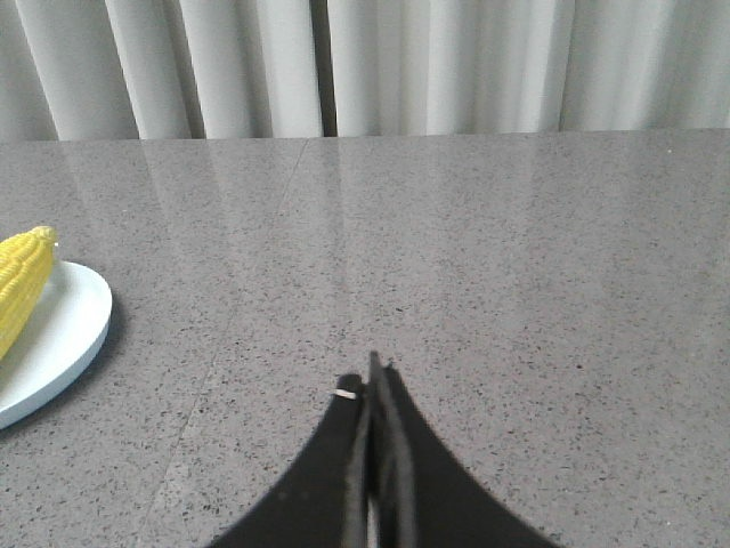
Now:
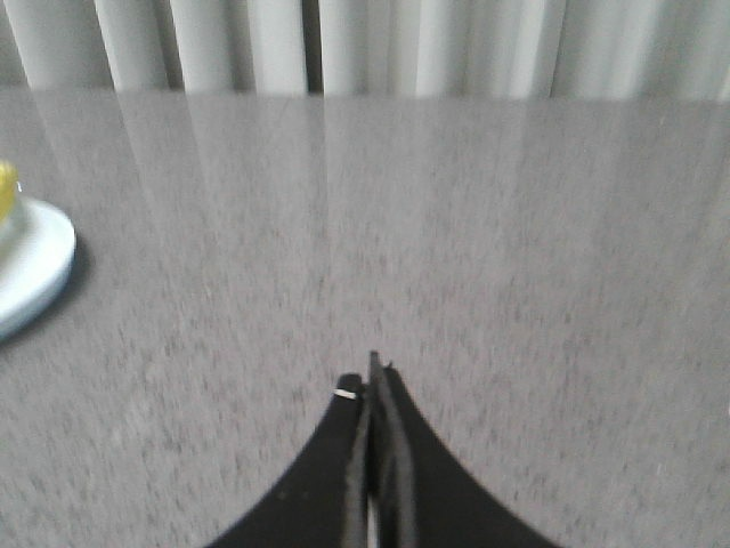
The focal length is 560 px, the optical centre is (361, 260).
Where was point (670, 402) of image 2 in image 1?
[681, 449]
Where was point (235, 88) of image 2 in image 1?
[254, 136]
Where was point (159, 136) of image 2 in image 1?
[183, 187]
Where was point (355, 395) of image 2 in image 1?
on the gripper
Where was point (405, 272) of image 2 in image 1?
[422, 320]
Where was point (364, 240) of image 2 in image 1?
[382, 288]
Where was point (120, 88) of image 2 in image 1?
[145, 138]
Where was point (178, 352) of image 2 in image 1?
[211, 410]
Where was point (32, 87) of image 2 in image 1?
[62, 141]
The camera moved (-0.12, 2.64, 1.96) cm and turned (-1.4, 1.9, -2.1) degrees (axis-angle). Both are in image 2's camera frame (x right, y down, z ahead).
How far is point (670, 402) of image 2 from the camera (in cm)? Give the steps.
In image 1: (681, 449)
Lens distortion: small
Corrected for the turn = (681, 449) rotated by (1.4, -1.9, 2.1) degrees = (648, 442)
Shift in y = 442 - 402 = 40 px
Pixels from centre = 442 - 260 = 182 px
Depth = (focal length * move down - pixels from centre * move ahead) / shift = (560 * 2.64 - 182 * 1.96) / 40 = (1478.4 - 356.72) / 40 = 1121.68 / 40 = 28.0 cm
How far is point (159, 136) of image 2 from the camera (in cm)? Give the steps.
In image 1: (183, 187)
Lens distortion: small
Corrected for the turn = (183, 187) rotated by (1.4, -1.9, 2.1) degrees = (165, 165)
Shift in y = 165 - 136 = 29 px
Pixels from centre = 165 - 260 = -95 px
Depth = (focal length * move down - pixels from centre * move ahead) / shift = (560 * 2.64 - (-95) * 1.96) / 29 = (1478.4 - (-186.2)) / 29 = 1664.6 / 29 = 57.4 cm
